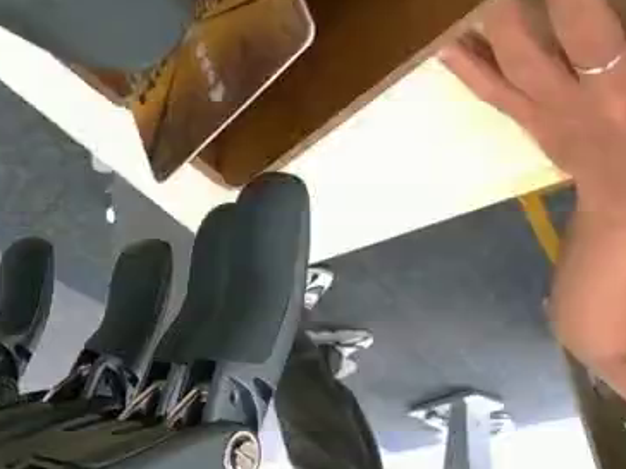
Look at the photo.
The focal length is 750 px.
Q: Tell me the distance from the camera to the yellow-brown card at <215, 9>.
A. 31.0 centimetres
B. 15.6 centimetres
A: B
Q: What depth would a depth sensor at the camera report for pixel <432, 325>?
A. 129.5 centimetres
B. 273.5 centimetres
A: B
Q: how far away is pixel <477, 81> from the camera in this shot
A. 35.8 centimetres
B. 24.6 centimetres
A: A
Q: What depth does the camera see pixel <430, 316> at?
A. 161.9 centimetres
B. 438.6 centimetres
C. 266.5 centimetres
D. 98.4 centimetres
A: C
